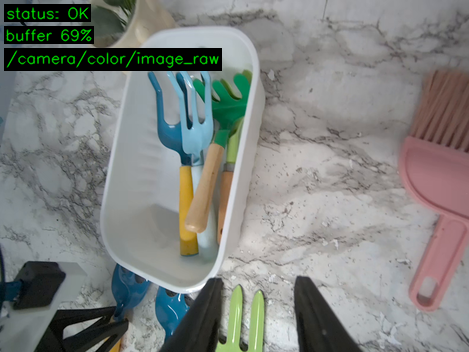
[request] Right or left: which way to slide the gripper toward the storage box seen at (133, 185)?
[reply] left
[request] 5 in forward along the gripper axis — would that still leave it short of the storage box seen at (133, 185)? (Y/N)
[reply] Y
